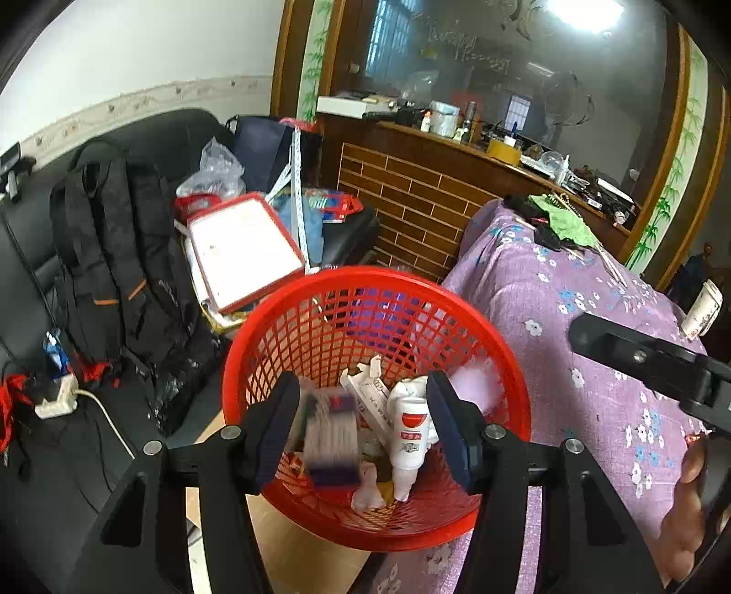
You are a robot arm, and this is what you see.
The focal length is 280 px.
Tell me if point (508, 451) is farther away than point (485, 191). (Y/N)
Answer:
N
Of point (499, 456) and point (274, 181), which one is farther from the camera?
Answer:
point (274, 181)
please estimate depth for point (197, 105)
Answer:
0.797 meters
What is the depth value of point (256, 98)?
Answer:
1.055 meters
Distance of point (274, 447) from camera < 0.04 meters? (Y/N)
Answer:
N
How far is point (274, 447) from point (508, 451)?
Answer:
0.072 meters
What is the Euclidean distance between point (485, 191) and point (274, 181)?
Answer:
0.658 meters
